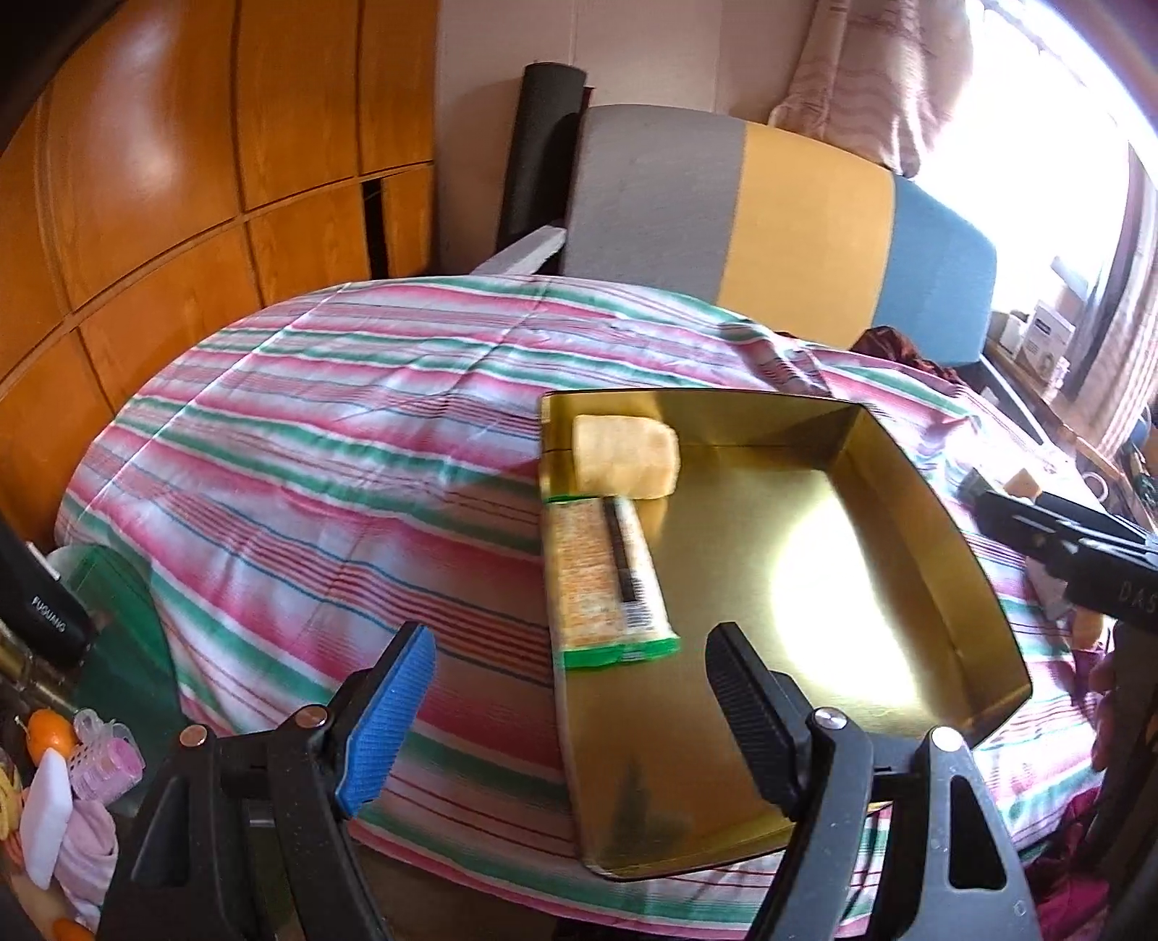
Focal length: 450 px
Estimate how far the striped cloth near (x=325, y=449) lies from the gold tray near (x=933, y=520) in the physical scene. -> 18.2 inches
What's the range from the camera to the pale yellow sponge-like block near (x=625, y=466)? -> 10.6 inches
What's the minimum gripper opening that fits around the green-edged snack packet near (x=608, y=580)? -> 2.2 inches
